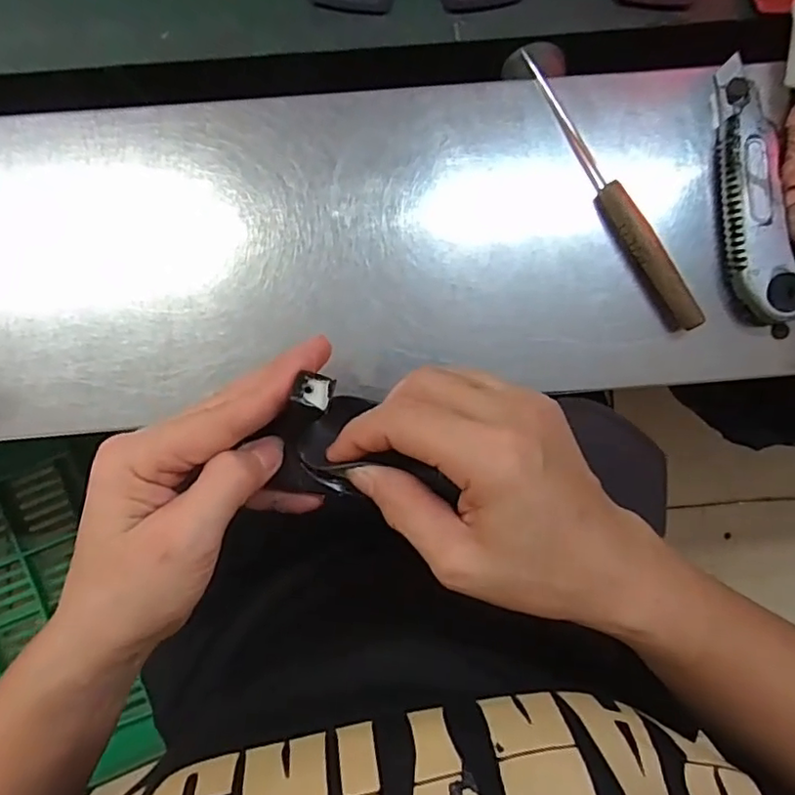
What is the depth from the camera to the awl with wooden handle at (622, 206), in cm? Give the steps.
Opposite edges: (516, 53), (698, 327)
Physical size across the line of sight ~ 20.1 cm
Apparent size = sqrt((698 - 516)**2 + (327 - 53)**2) = 329 px
Focal length ~ 590 px
Distance = focal length * physical size / apparent size = 590 * 20.1 / 329 = 36.0 cm
